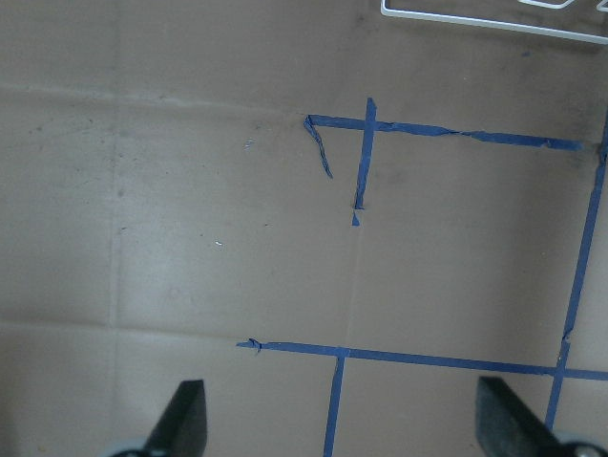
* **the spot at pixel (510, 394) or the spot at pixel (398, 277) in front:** spot at pixel (510, 394)
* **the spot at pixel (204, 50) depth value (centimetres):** 43
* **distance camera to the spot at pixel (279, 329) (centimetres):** 48
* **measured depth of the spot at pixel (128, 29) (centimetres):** 43
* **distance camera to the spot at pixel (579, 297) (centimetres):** 47
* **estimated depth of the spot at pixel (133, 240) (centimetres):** 46
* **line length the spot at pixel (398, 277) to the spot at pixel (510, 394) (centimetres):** 34
